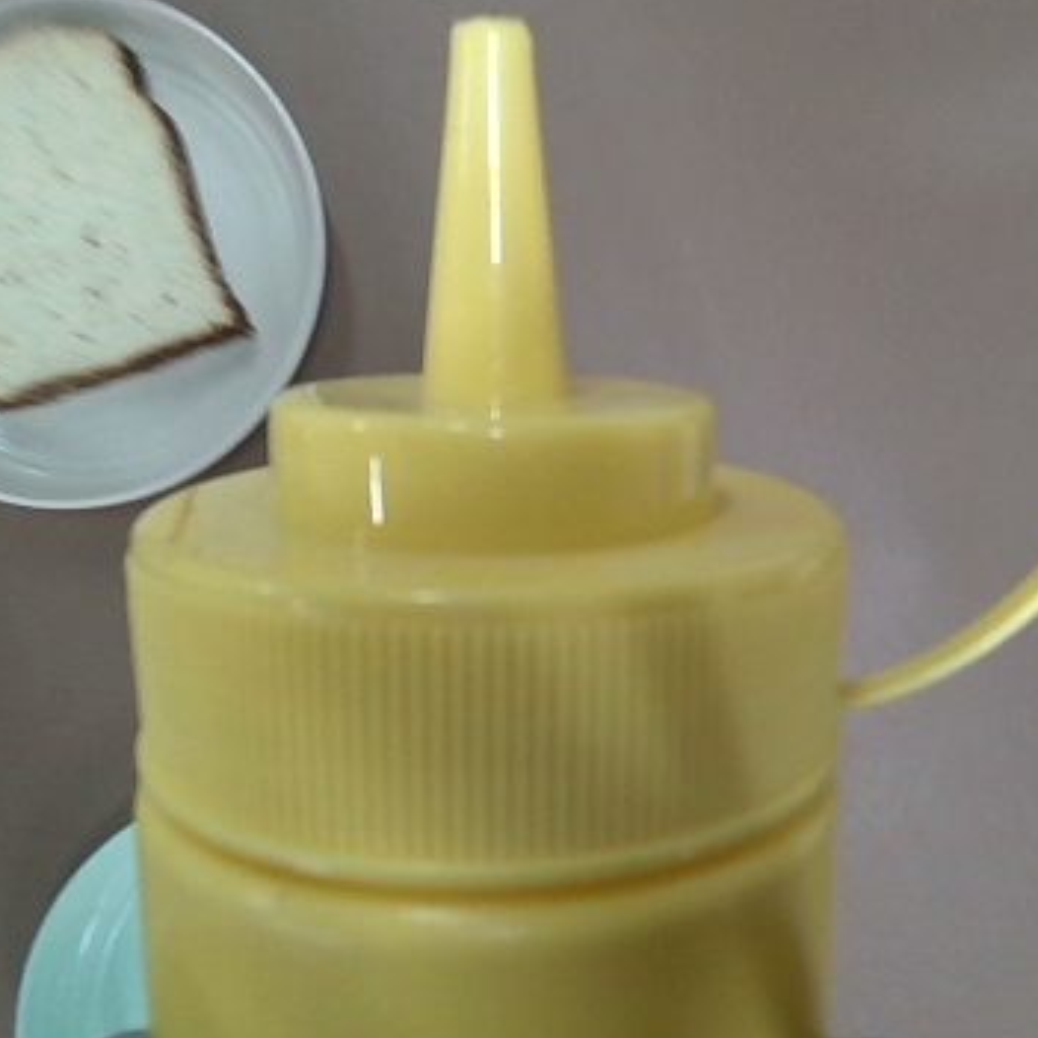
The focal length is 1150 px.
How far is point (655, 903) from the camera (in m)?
0.078
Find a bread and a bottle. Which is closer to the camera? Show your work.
Bread: at (84, 279), depth: about 44.2 cm
Bottle: at (486, 663), depth: about 7.1 cm
Compare the depths: 7.1 < 44.2
Answer: bottle
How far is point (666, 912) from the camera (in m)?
0.079
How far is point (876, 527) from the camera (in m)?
0.459
